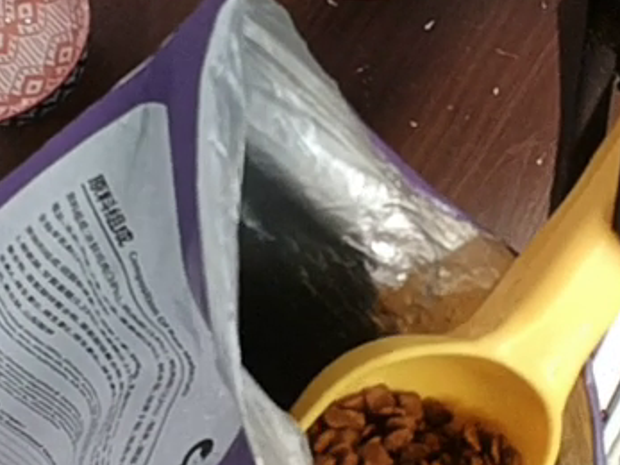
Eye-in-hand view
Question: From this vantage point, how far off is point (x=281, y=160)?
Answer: 12.9 centimeters

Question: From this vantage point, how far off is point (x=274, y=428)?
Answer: 8.5 centimeters

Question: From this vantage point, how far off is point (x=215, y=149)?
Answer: 10.2 centimeters

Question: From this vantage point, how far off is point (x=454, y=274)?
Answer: 13.8 centimeters

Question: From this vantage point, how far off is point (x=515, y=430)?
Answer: 12.5 centimeters

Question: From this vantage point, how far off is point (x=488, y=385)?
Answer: 12.2 centimeters

